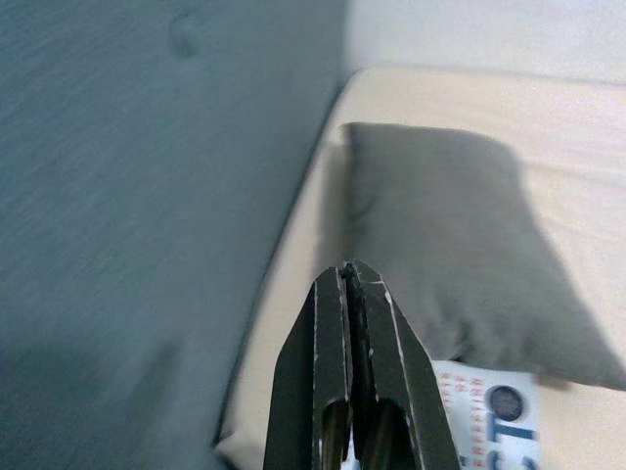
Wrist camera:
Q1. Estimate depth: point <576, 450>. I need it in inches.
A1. 14.5

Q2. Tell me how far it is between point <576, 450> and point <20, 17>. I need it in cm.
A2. 49.9

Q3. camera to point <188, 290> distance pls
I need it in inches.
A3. 12.0

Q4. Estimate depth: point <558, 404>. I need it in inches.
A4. 15.5

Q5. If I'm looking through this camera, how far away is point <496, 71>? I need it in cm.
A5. 87.4

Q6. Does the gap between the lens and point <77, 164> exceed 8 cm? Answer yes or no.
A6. Yes

